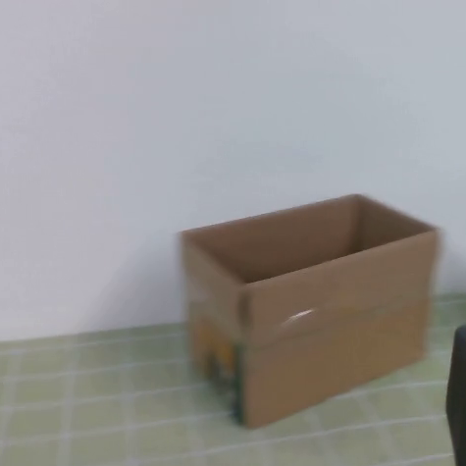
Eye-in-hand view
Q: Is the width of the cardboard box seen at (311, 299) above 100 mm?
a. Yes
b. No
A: a
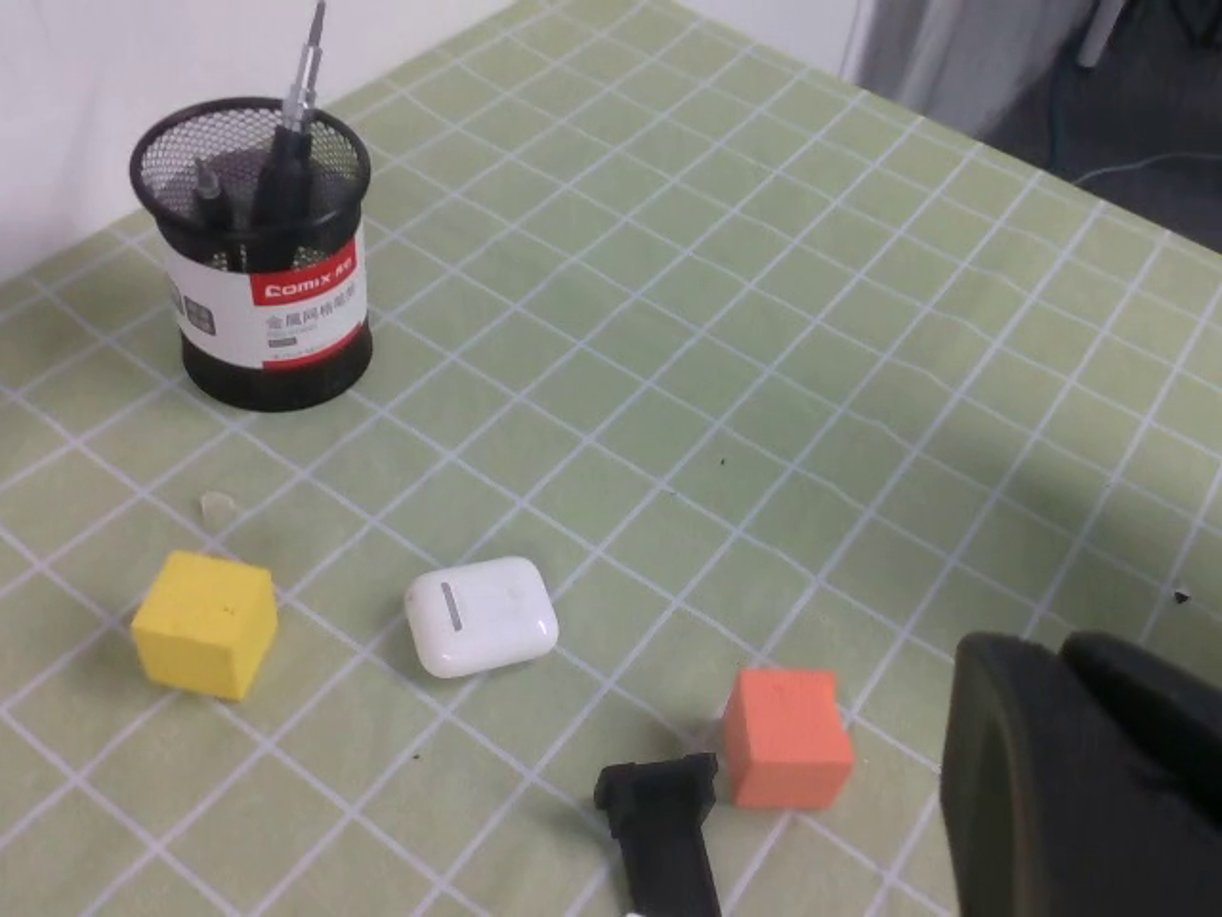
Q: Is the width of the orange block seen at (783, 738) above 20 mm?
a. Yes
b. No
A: a
